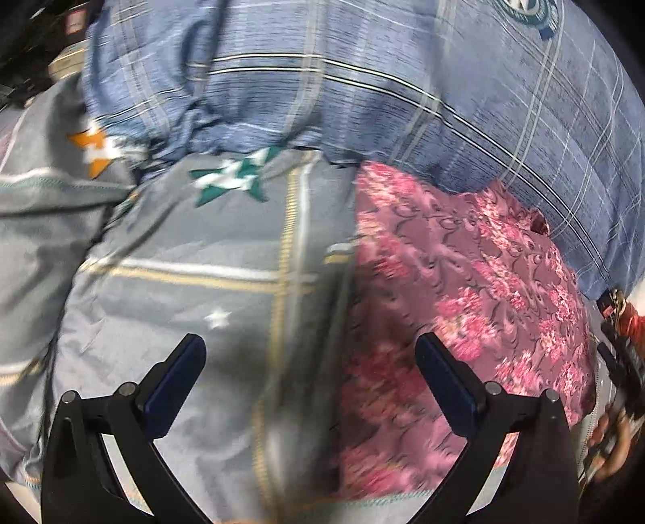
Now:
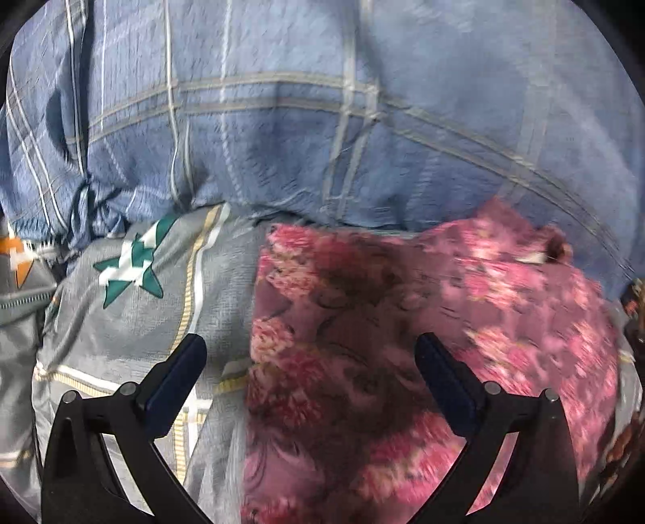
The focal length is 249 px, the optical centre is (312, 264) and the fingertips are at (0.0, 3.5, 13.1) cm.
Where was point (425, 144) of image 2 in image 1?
[460, 136]
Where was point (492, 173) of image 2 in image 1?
[498, 163]
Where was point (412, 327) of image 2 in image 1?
[449, 237]
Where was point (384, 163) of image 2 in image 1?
[434, 143]
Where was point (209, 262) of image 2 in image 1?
[312, 181]
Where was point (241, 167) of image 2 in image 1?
[352, 122]
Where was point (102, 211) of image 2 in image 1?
[202, 132]
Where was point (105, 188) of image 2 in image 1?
[211, 115]
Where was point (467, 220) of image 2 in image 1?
[479, 192]
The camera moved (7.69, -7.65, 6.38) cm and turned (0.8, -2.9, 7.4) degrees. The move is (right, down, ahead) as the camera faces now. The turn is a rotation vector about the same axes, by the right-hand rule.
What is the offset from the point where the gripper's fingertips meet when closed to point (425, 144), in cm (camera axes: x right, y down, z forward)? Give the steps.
Same point in image 1: (460, 136)
Lens distortion: too large to triangulate
Depth by eye ≈ 14.1 cm
Right of the camera ≈ 7.6 cm
Down from the camera ≈ -8.1 cm
From the fingertips = (right, down, depth) − fingertips = (7.6, -8.1, 14.1) − (0.0, 3.5, 13.1) = (7.6, -11.6, 1.0) cm
Between the fingers? no
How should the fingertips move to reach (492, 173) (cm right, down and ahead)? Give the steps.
Same point in image 1: (498, 163)
Lens distortion: too large to triangulate
Depth by eye ≈ 14.6 cm
Right of the camera ≈ 13.9 cm
Down from the camera ≈ -7.1 cm
From the fingertips = (right, down, depth) − fingertips = (13.9, -7.1, 14.6) − (0.0, 3.5, 13.1) = (13.9, -10.6, 1.5) cm
Between the fingers? no
